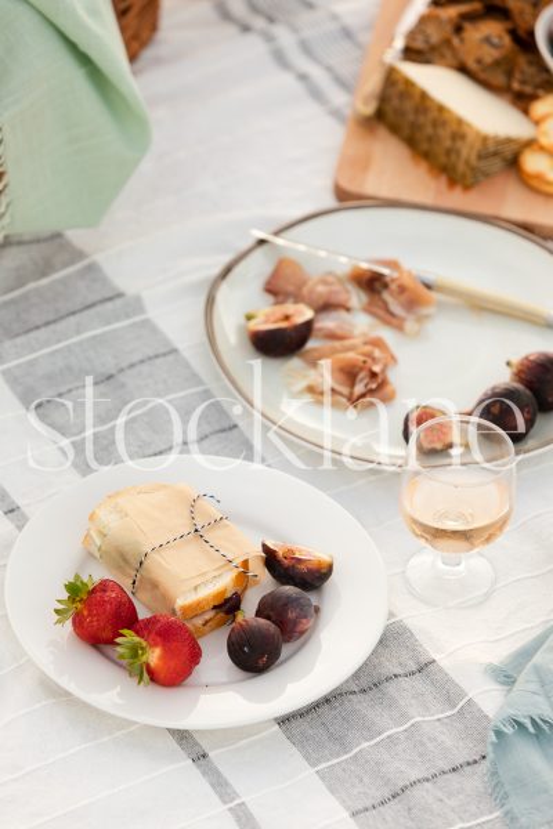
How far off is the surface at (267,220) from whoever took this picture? Roughly 153.4cm from the viewpoint.
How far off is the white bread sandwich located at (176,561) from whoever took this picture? Roughly 113.1cm from the viewpoint.
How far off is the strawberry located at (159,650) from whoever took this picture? Roughly 108.1cm from the viewpoint.
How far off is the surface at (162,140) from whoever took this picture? Roughly 163.1cm from the viewpoint.
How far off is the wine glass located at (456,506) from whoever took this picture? Roughly 115.0cm from the viewpoint.
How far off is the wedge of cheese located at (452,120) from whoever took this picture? Roughly 155.1cm from the viewpoint.
